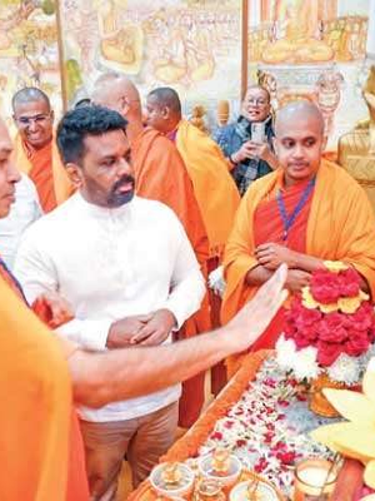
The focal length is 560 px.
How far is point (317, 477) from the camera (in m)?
1.565
